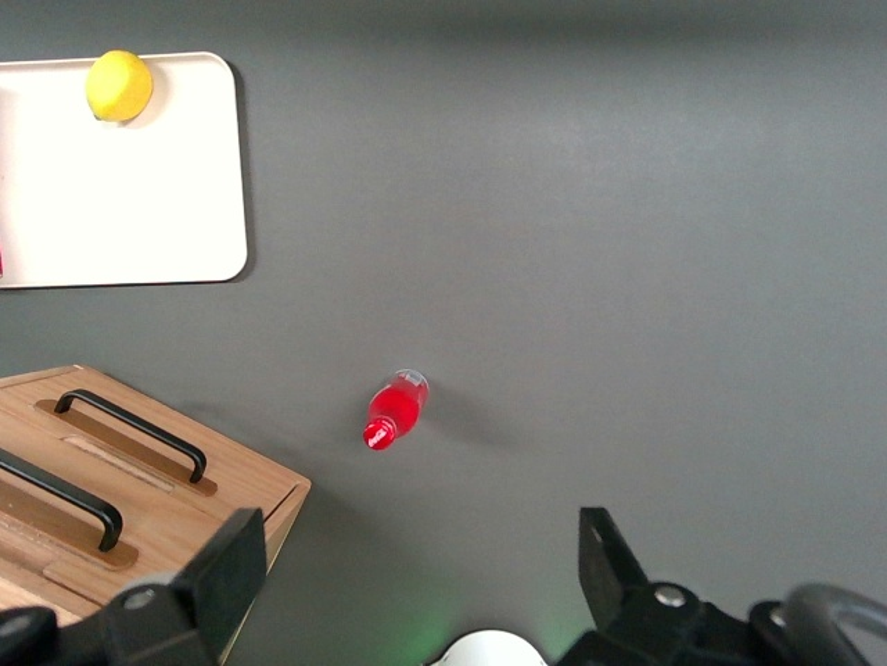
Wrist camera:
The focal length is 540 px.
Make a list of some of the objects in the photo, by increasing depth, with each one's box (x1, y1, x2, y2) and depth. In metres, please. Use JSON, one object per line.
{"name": "wooden drawer box", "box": [0, 366, 310, 624], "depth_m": 0.372}
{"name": "red bottle", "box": [363, 369, 428, 451], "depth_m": 0.537}
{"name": "yellow lemon", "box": [86, 50, 152, 122], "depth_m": 0.583}
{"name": "white tray", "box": [0, 53, 247, 289], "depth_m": 0.645}

